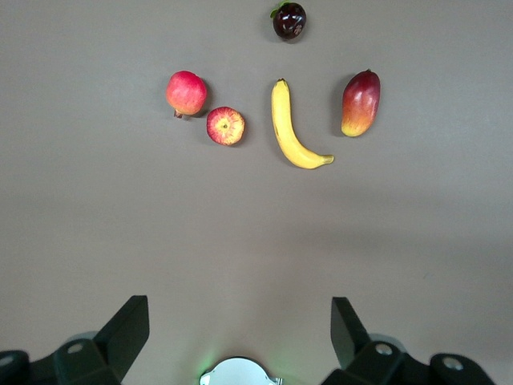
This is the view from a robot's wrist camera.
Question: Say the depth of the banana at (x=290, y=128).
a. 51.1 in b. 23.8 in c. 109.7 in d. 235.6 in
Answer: b

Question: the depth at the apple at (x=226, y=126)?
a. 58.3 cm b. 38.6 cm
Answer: a

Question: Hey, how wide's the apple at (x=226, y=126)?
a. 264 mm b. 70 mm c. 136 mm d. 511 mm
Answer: b

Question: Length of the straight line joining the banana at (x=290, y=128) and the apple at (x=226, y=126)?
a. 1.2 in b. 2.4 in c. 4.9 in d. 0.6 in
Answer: c

